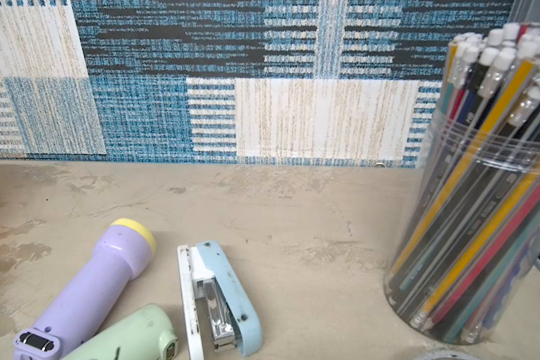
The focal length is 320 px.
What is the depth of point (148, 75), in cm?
45.9
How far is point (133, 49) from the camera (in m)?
0.44
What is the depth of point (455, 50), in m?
0.18
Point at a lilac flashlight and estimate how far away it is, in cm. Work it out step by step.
Pixel: (77, 312)
Opposite edges: (66, 284), (105, 317)
Apparent span = sqrt((105 - 66)^2 + (317 - 284)^2) = 51 px
Real span ≈ 3.8 cm
Distance = focal length * real span / apparent span = 320 * 3.8 / 51 = 23.8 cm
